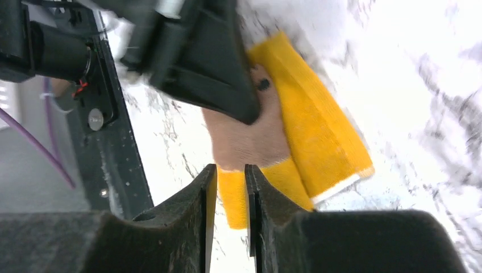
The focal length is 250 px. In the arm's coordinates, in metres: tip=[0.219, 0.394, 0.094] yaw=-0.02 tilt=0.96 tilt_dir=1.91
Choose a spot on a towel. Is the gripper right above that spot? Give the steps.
Towel: pixel (302, 143)
Spot straight below the gripper: (271, 158)
Gap right in the image ≈ 0.025 m
Gap up in the image ≈ 0.012 m
Image right, in the arm's axes = (cos(yaw), sin(yaw)) = (cos(-0.02), sin(-0.02)) = (1.000, -0.020)
Image up, in the arm's axes = (-sin(yaw), cos(yaw)) = (0.020, 1.000)
Move = gap right × image right + gap up × image up = 0.025 × (1.000, -0.020) + 0.012 × (0.020, 1.000) = (0.025, 0.011) m
Target = tip + move = (0.219, 0.394) + (0.025, 0.011) = (0.244, 0.405) m
Length of the move = √(0.025² + 0.011²) = 0.027 m
Lined up (within 0.02 m)? 0.027 ≥ 0.02, so no
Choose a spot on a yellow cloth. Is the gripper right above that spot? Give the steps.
Yellow cloth: pixel (330, 157)
Spot straight below the gripper: (271, 158)
Gap right in the image ≈ 0.047 m
Gap up in the image ≈ 0.002 m
Image right, in the arm's axes = (cos(yaw), sin(yaw)) = (cos(-0.02), sin(-0.02)) = (1.000, -0.020)
Image up, in the arm's axes = (-sin(yaw), cos(yaw)) = (0.020, 1.000)
Move = gap right × image right + gap up × image up = 0.047 × (1.000, -0.020) + 0.002 × (0.020, 1.000) = (0.047, 0.001) m
Target = tip + move = (0.219, 0.394) + (0.047, 0.001) = (0.266, 0.395) m
Length of the move = √(0.047² + 0.001²) = 0.047 m
Lined up (within 0.02 m)? 0.047 ≥ 0.02, so no
